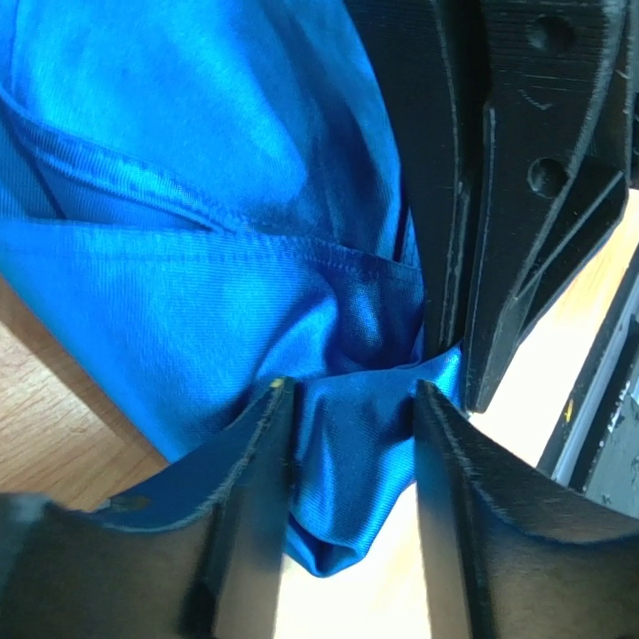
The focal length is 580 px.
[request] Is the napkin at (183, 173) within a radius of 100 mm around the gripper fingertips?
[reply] yes
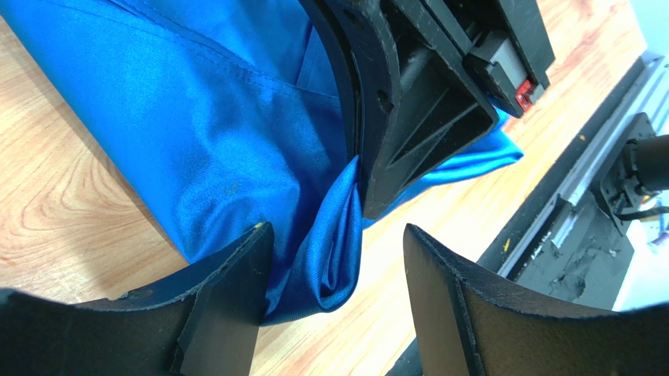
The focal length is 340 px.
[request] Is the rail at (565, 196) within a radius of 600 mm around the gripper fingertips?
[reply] yes
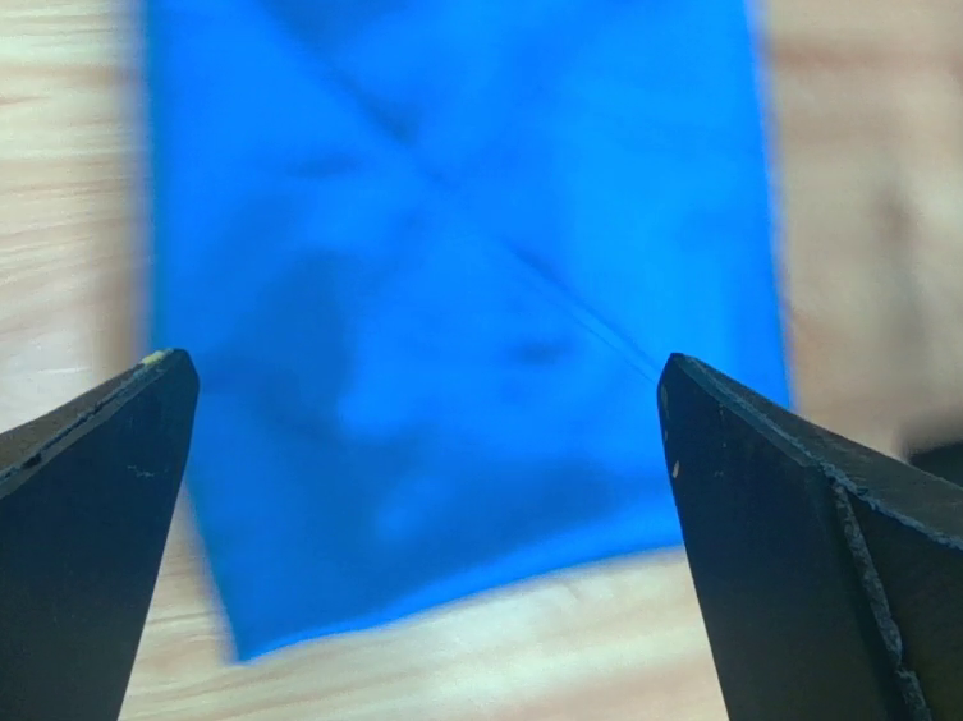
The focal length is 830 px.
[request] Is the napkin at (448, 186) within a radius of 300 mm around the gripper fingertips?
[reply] yes
